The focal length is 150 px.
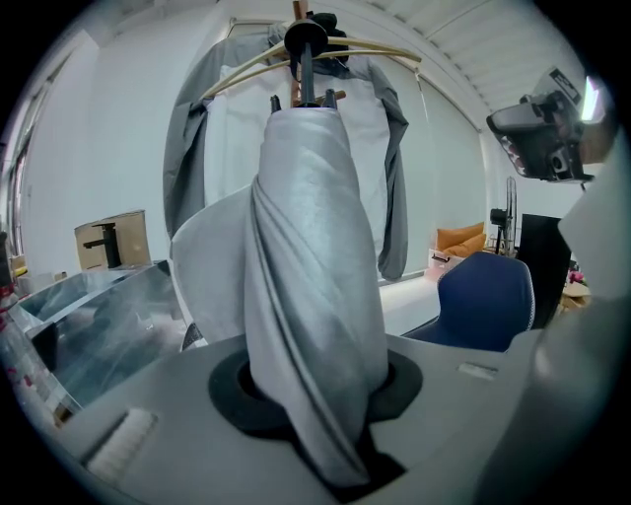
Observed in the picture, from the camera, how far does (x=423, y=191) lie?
1015mm

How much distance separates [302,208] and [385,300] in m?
1.161

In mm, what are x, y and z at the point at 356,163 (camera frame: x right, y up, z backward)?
(85, 184, -277)

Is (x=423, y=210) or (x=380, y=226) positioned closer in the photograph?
(x=380, y=226)

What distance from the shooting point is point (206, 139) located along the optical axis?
202 millimetres

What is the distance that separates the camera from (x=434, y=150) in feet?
3.219

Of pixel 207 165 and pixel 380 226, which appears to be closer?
pixel 207 165

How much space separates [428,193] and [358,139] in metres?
1.182

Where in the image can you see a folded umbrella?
[311,286]

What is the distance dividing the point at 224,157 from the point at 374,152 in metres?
0.302

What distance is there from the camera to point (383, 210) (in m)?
0.330

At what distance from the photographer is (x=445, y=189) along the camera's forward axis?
1.092m

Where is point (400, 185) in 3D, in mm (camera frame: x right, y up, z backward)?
(208, 161, -316)

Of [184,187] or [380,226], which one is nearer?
[184,187]

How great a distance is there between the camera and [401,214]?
1.079 ft

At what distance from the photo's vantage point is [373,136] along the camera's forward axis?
26.3 cm

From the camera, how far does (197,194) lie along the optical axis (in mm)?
222

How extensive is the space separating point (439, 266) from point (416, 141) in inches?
42.88
